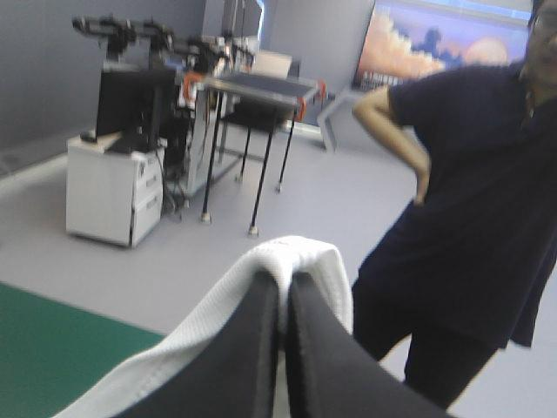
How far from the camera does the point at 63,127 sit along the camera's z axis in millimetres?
3661

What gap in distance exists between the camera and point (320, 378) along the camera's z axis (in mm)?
70

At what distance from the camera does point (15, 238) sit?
2.450 m

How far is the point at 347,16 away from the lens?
4.649 meters

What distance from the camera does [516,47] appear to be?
4047 millimetres

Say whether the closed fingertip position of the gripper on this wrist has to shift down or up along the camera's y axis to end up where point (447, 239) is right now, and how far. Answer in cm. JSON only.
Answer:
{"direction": "down", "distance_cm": 9.0}

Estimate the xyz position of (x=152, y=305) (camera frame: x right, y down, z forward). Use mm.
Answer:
(-611, 569, 2115)

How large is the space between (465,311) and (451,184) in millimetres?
318

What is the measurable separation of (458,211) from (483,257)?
0.120 metres

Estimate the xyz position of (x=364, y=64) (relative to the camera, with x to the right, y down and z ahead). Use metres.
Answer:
(0.927, -1.329, 4.623)

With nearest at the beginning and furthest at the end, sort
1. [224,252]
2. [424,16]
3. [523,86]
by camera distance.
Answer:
[523,86] → [224,252] → [424,16]

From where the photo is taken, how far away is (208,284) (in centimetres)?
235.3

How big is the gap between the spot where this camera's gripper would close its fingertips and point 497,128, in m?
0.969

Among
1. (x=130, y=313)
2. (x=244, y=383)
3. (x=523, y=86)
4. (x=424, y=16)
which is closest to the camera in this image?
(x=244, y=383)

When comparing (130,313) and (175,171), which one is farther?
(175,171)

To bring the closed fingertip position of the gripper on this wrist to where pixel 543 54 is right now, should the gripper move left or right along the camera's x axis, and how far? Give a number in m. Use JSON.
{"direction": "right", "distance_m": 0.526}

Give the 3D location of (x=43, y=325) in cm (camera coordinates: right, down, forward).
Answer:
(-45.3, 26.4, 84.2)

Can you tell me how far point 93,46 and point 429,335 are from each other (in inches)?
140.94

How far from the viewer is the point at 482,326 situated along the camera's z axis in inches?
41.91

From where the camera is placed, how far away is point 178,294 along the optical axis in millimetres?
2229

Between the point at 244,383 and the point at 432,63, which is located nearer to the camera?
the point at 244,383

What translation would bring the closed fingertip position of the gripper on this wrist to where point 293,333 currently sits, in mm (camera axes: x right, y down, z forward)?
(2, -2, -32)

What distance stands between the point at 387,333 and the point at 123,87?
1.864m

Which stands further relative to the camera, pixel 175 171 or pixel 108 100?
pixel 175 171

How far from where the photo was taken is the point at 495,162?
95.9cm

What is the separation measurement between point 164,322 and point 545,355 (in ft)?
6.693

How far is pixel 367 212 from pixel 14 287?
3132mm
